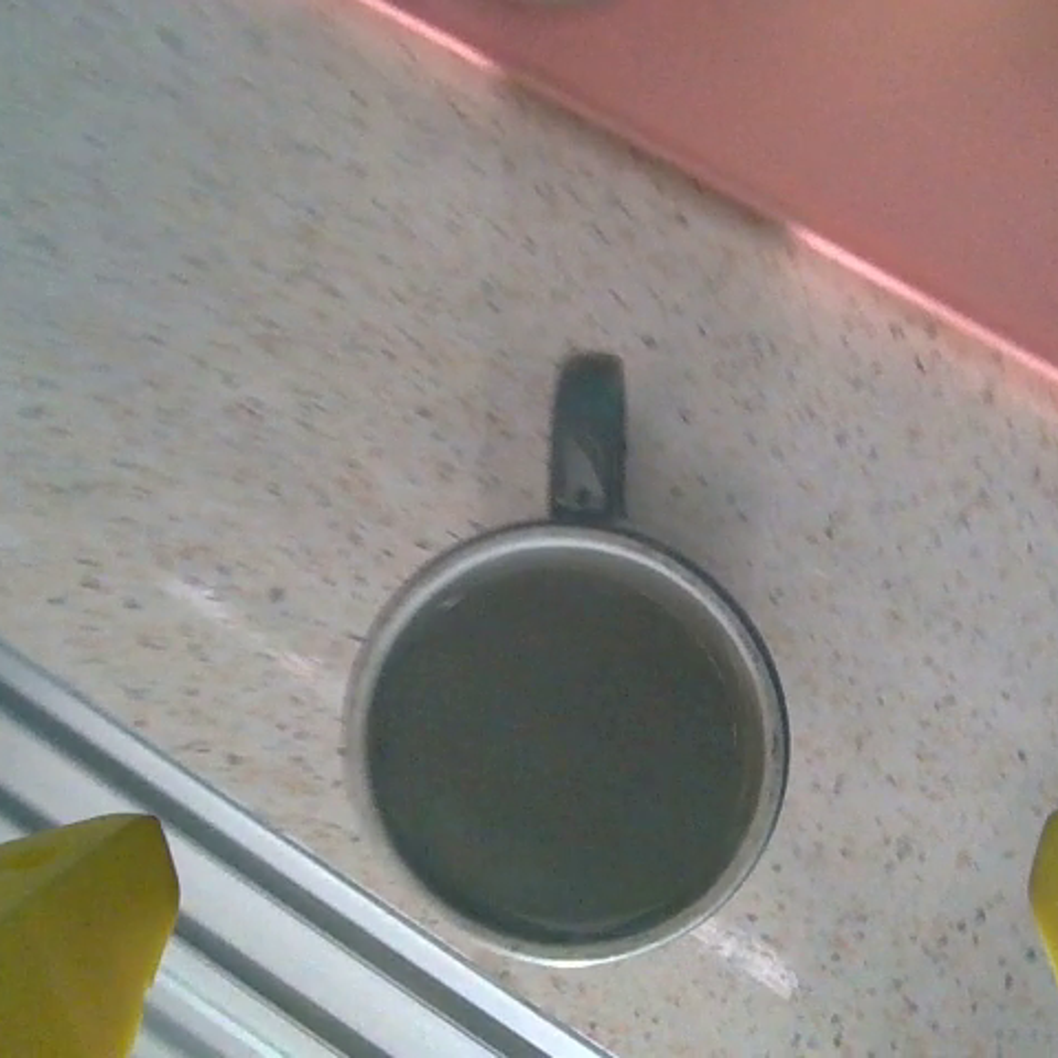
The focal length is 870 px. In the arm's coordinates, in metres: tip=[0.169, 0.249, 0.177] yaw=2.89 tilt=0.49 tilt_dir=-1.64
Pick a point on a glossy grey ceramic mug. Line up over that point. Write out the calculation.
Glossy grey ceramic mug: pixel (571, 737)
Where the gripper would land: (628, 750)
Error right in the image ≈ -0.009 m
Error up in the image ≈ 0.003 m
Image right, in the arm's axes = (cos(yaw), sin(yaw)) = (cos(2.89), sin(2.89)) = (-0.969, 0.249)
Image up, in the arm's axes = (-sin(yaw), cos(yaw)) = (-0.249, -0.969)
Move = error right × image right + error up × image up = -0.009 × (-0.969, 0.249) + 0.003 × (-0.249, -0.969) = (0.008, -0.005) m
Target = tip + move = (0.169, 0.249) + (0.008, -0.005) = (0.177, 0.244) m
Distance to move = √(0.008² + (-0.005)²) = 0.009 m
Lined up already (within 0.02 m)? 0.009 < 0.02, so yes
